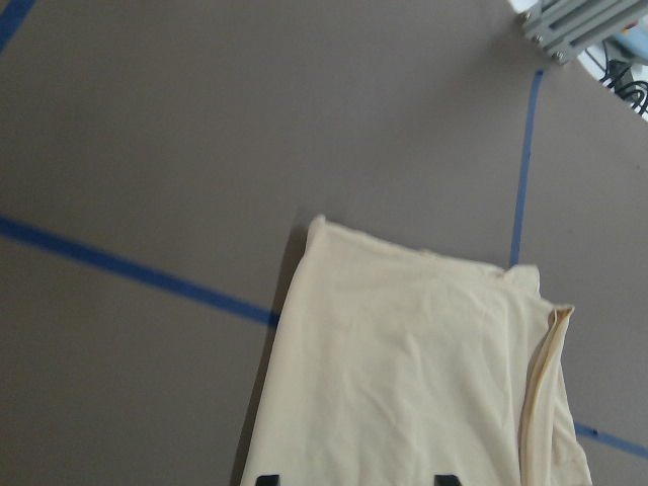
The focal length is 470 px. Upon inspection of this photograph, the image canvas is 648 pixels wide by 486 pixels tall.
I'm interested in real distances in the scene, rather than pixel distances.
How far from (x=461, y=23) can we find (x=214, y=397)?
0.397 meters

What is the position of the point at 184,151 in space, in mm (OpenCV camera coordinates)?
(-85, -58, 288)

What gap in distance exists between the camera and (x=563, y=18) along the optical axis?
1.535 ft

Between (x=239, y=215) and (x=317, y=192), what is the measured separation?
0.196 feet

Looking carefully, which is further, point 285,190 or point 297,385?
point 285,190

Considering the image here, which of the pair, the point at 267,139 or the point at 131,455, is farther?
the point at 267,139

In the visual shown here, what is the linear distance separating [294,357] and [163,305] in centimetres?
8.1

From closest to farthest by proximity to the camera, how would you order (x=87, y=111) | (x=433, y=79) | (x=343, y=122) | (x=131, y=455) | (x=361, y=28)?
1. (x=131, y=455)
2. (x=87, y=111)
3. (x=343, y=122)
4. (x=361, y=28)
5. (x=433, y=79)

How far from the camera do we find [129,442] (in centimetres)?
24.2

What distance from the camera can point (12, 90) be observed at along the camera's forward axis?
0.820 ft

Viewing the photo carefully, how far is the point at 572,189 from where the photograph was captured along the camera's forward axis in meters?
0.477

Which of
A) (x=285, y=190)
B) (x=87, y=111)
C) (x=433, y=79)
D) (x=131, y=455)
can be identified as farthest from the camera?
(x=433, y=79)

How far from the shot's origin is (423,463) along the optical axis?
12.64 inches

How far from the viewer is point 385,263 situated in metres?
0.337

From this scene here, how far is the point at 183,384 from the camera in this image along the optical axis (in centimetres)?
26.1

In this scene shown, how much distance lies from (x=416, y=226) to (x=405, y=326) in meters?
0.079

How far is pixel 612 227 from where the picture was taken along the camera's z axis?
0.498 metres

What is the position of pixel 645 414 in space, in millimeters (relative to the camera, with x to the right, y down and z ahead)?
(310, 163, 452)

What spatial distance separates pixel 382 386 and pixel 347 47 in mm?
258

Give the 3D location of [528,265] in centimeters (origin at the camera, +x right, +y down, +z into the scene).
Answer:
(18.0, 1.8, 41.7)

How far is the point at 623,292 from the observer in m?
0.479

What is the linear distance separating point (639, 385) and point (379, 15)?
0.425 metres

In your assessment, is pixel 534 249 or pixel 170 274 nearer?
pixel 170 274
